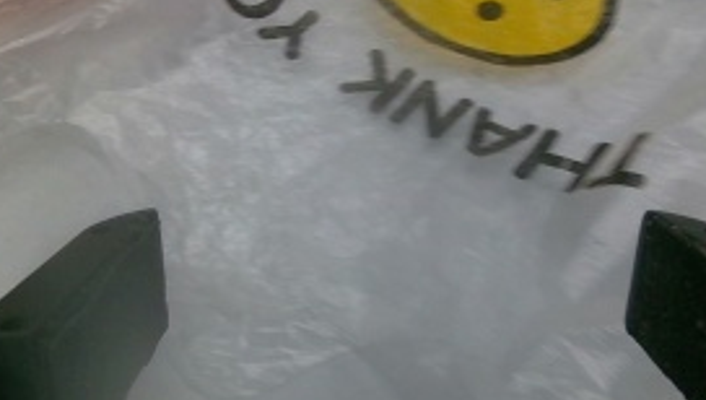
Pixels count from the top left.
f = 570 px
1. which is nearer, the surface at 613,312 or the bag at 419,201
The surface at 613,312
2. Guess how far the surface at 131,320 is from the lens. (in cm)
Roughly 8.5 centimeters
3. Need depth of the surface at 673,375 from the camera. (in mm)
Roughly 88 millimeters
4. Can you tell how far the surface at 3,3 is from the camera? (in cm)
Roughly 25.4 centimeters
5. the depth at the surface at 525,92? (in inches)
Roughly 8.9 inches
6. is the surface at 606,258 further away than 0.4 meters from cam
No
